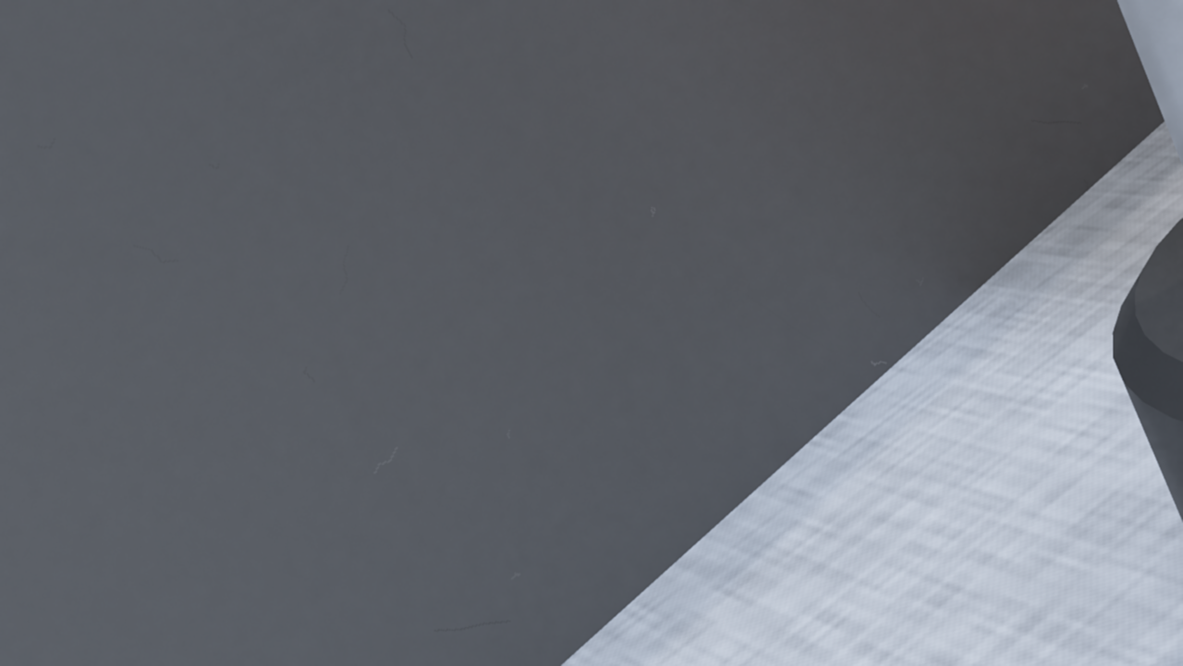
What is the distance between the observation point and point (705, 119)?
0.30 meters

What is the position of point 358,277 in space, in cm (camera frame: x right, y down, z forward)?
(-3.1, -0.7, 26.5)

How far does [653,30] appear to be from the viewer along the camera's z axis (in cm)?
29.1

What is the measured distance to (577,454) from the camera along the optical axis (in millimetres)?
286

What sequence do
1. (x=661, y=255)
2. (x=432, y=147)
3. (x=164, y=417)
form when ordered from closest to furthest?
(x=164, y=417)
(x=432, y=147)
(x=661, y=255)

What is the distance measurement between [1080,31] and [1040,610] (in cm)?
13.4

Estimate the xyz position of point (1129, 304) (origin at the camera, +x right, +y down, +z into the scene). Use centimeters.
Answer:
(6.0, -0.3, 22.4)

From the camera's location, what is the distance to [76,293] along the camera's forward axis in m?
0.24

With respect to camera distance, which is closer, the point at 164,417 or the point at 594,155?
the point at 164,417

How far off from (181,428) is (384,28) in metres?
0.06

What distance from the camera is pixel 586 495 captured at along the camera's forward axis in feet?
0.94

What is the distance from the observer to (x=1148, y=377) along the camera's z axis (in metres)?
0.21

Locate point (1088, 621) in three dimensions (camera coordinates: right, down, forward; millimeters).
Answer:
(58, 34, 236)

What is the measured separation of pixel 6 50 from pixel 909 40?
0.15m

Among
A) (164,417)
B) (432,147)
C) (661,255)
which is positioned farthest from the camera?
(661,255)

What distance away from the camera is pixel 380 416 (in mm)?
267

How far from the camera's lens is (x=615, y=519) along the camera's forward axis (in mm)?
290

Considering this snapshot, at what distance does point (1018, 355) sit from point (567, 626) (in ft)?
0.26

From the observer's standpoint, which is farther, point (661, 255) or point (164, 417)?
point (661, 255)

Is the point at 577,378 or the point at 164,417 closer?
the point at 164,417

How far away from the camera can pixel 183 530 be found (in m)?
0.25

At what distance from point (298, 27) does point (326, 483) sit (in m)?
0.06

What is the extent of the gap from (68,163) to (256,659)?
6.7 centimetres
